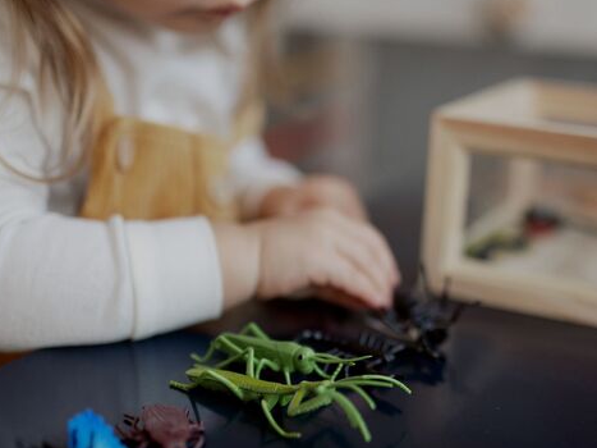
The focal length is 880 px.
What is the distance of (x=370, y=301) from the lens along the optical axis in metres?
0.60

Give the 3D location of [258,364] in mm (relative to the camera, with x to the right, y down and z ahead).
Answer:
(-23, 81, 507)

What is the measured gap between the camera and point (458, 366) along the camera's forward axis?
1.76ft

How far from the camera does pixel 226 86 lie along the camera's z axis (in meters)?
0.89

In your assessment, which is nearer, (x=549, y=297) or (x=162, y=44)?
(x=549, y=297)

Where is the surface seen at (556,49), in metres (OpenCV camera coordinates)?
(0.48, -0.33, 1.62)

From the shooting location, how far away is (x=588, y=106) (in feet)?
2.54

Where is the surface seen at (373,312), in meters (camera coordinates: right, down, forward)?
(0.05, 0.06, 0.60)

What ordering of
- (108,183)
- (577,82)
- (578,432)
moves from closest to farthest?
(578,432) < (108,183) < (577,82)

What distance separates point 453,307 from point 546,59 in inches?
49.2

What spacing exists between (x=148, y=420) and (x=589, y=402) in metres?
0.25

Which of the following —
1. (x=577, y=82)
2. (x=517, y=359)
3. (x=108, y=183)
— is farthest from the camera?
(x=577, y=82)

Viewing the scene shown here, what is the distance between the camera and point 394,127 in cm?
195

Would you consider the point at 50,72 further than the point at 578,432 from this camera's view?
Yes

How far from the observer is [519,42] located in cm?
165

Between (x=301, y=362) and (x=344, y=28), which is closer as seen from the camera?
(x=301, y=362)

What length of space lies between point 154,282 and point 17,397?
11 centimetres

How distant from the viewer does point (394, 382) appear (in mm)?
491

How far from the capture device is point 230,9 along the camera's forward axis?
2.15 feet

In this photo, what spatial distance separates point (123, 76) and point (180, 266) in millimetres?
238

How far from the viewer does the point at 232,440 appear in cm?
45

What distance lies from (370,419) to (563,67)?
1.44 m

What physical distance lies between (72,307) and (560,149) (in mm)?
342
